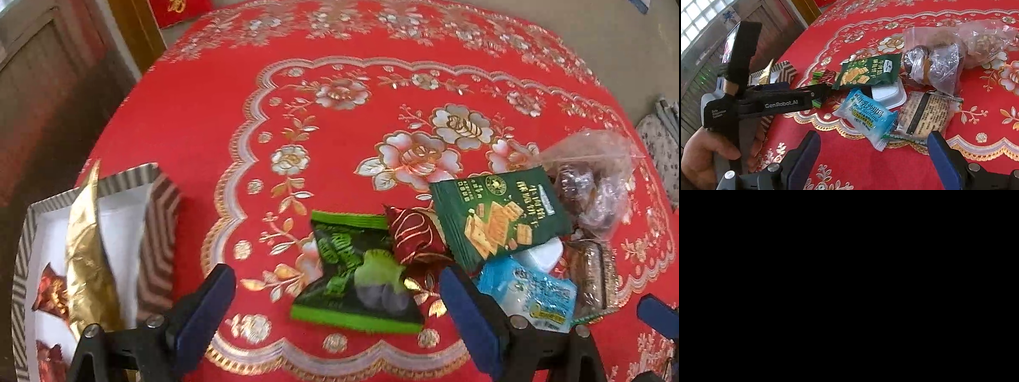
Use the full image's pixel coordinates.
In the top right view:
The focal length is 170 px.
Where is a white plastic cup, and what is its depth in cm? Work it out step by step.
Location: (889, 95)
Endpoints: (875, 100), (905, 90)
Size in pixels = √((905 − 875)² + (100 − 90)²) = 32 px
True size ≈ 3.8 cm
Depth = focal length × true size / size in pixels = 170 × 3.8 / 32 = 20.2 cm
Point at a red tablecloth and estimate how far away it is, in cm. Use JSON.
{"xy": [1013, 149], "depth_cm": 11.3}
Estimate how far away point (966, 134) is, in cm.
14.7
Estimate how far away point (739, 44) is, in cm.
12.7
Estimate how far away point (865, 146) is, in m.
0.18
